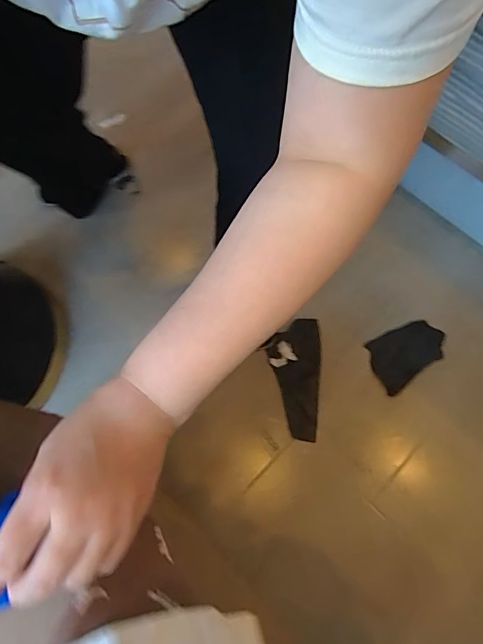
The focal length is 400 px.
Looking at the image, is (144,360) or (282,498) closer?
(144,360)

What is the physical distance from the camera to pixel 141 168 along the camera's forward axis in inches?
42.17

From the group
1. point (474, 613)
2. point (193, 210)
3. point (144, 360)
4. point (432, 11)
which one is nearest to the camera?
point (432, 11)

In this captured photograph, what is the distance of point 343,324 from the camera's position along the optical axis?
90.6cm

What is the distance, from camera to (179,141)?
3.515ft

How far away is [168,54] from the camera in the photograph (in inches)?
39.84

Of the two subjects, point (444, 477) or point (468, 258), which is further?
point (468, 258)

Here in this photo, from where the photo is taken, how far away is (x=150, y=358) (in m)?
0.254

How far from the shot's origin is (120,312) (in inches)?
39.91

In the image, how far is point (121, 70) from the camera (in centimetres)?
101.5

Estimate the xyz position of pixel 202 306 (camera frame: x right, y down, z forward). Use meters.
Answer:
(-0.024, -0.010, 0.252)

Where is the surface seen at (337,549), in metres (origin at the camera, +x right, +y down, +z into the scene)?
(0.185, 0.437, 0.767)

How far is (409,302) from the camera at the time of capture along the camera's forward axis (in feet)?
3.005

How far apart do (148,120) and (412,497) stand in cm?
109.9

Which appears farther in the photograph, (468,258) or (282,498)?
(468,258)

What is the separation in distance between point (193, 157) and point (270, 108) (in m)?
0.616

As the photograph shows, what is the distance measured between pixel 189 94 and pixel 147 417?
3.393 ft

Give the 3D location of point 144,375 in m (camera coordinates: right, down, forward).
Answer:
(-0.061, 0.034, 0.251)

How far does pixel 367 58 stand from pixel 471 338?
851mm

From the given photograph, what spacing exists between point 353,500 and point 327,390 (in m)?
0.225

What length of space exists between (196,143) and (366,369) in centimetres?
73.1

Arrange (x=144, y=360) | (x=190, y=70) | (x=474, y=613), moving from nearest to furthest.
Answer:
1. (x=144, y=360)
2. (x=190, y=70)
3. (x=474, y=613)

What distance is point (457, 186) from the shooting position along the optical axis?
32.23 inches
